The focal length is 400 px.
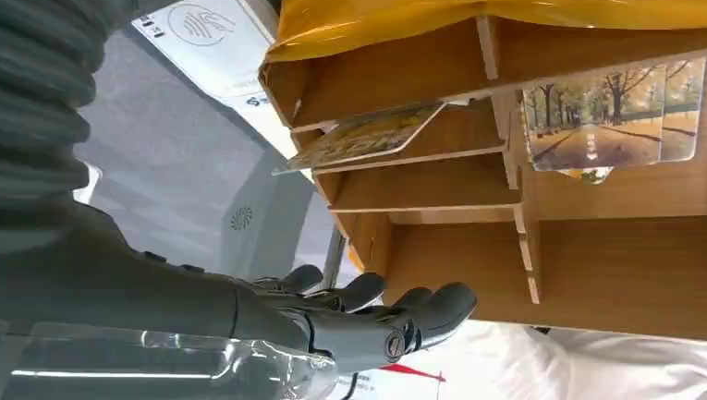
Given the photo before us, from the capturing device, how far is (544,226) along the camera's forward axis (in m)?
0.23

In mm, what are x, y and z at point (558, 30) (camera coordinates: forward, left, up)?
(143, -74, 61)

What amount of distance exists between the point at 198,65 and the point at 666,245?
11.03 inches

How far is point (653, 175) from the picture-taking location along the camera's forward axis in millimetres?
196

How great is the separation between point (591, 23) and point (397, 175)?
11.1 centimetres

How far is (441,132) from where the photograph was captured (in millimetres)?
179

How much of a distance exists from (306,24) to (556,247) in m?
0.18

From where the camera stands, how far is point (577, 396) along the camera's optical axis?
56.2 cm

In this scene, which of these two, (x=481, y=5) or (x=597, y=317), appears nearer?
(x=481, y=5)

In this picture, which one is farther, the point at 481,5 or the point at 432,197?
the point at 432,197

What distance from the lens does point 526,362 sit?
0.59 meters

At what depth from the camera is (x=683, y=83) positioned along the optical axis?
0.529 feet

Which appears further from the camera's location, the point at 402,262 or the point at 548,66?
the point at 402,262

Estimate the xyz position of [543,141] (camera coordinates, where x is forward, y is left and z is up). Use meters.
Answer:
(0.200, -0.095, 0.029)

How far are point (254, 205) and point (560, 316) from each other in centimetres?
122.3

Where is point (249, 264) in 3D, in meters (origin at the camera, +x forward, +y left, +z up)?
(1.225, 0.320, -0.199)

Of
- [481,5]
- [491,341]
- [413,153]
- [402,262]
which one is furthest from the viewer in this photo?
[491,341]

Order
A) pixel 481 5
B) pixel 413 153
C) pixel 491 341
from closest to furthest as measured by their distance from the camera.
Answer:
pixel 481 5 < pixel 413 153 < pixel 491 341

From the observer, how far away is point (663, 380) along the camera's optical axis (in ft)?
1.77

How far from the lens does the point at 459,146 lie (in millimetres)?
170

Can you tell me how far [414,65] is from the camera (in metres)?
0.17

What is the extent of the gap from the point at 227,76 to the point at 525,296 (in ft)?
0.72

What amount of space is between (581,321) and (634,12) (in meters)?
0.15
